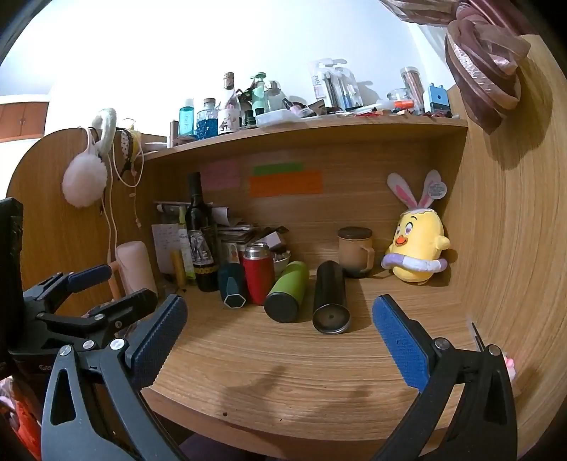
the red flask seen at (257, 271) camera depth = 432 mm
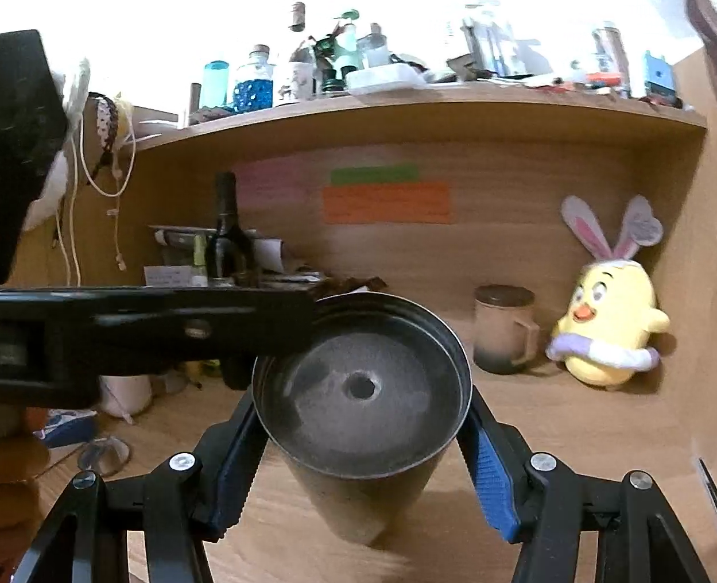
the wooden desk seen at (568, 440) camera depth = 315 mm
